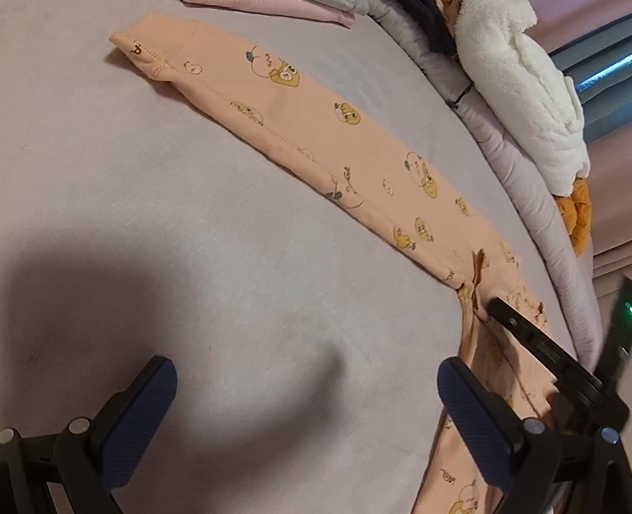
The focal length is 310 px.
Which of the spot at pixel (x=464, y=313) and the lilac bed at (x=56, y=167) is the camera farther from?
The spot at pixel (x=464, y=313)

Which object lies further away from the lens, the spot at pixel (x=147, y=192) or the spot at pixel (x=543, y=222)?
The spot at pixel (x=543, y=222)

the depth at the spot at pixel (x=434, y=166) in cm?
About 34.5cm

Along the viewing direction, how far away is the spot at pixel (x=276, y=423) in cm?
About 14.1cm

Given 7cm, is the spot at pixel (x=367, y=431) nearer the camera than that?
Nope

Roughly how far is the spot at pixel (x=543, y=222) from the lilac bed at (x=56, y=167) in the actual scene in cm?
About 71.3cm

